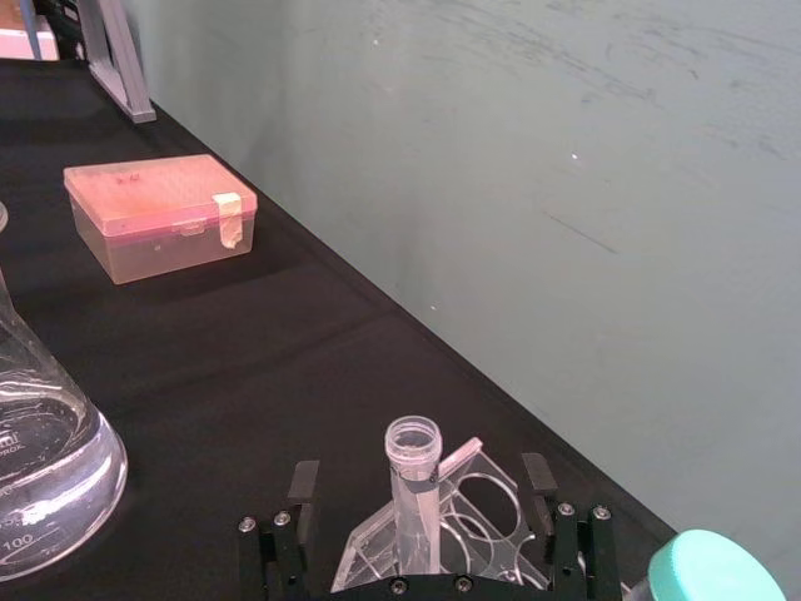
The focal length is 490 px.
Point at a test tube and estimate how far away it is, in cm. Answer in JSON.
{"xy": [413, 441], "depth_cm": 16.5}
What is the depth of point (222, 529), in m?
0.252
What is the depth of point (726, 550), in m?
0.149
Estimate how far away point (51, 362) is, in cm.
19.4
